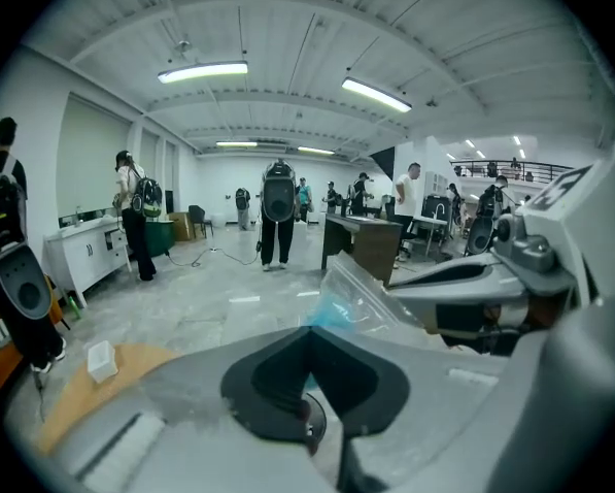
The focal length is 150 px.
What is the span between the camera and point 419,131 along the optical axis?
242.9cm

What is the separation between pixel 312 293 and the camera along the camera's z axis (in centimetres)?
149.0

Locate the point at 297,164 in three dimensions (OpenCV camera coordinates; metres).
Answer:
(-0.331, -2.674, 4.705)

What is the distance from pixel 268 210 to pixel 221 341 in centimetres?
119.1

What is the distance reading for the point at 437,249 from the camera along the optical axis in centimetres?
253.6

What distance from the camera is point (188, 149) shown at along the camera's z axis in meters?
3.435

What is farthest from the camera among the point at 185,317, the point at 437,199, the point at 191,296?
the point at 437,199

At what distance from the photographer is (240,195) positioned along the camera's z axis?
425.2 cm

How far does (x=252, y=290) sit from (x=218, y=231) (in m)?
3.374

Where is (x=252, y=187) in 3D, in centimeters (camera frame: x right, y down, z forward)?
(-179.4, -196.0, 477.1)

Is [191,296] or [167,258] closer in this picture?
[191,296]

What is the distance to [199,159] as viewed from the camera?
4.072 metres

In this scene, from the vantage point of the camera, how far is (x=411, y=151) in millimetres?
2857

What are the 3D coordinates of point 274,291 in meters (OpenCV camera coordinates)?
(-0.326, 0.445, 1.482)

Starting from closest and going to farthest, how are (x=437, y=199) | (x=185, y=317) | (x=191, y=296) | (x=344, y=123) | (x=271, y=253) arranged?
(x=185, y=317) < (x=191, y=296) < (x=271, y=253) < (x=437, y=199) < (x=344, y=123)

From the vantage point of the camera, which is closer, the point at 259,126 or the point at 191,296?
the point at 191,296

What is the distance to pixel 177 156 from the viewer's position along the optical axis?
3079 millimetres

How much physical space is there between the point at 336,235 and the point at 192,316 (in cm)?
171.3

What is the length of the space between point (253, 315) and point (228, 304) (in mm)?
280

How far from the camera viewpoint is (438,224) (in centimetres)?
244.9

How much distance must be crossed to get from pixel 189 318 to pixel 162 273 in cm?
112.9

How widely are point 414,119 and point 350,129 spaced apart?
1554 mm
